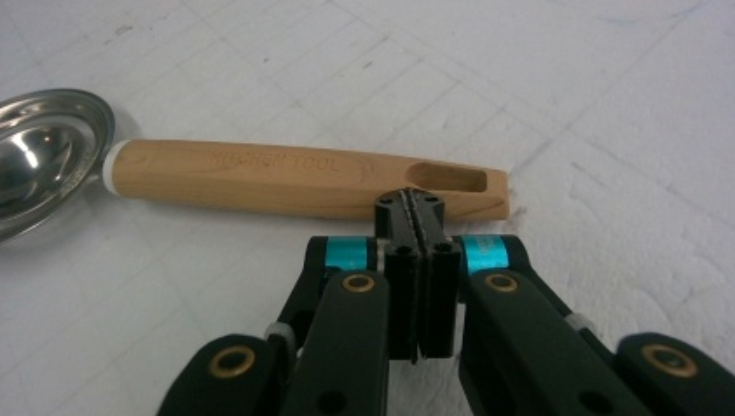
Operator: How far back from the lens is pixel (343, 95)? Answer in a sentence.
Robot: Looking through the camera, pixel (343, 95) is about 143mm away.
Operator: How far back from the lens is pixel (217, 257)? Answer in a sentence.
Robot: Looking through the camera, pixel (217, 257) is about 118mm away.
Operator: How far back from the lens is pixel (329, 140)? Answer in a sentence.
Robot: Looking through the camera, pixel (329, 140) is about 133mm away.
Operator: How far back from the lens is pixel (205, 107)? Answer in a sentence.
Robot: Looking through the camera, pixel (205, 107) is about 150mm away.
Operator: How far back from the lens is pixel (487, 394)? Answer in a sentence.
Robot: Looking through the camera, pixel (487, 394) is about 65mm away.
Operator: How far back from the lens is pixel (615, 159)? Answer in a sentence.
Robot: Looking through the camera, pixel (615, 159) is about 115mm away.
